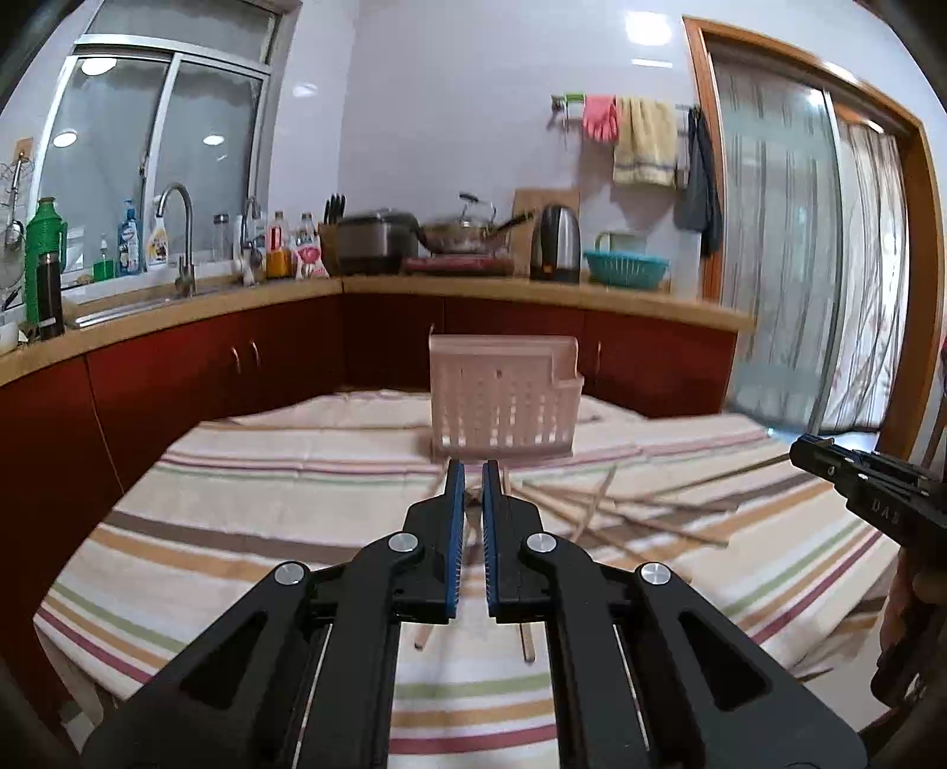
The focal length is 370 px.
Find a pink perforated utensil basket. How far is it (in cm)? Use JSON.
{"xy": [504, 396], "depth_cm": 41.6}
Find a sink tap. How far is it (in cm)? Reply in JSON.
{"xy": [185, 262], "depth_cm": 88.9}
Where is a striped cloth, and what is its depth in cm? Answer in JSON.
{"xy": [307, 481], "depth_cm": 38.2}
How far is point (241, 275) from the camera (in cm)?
114.1
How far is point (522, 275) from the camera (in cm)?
115.9
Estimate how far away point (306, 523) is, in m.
0.316
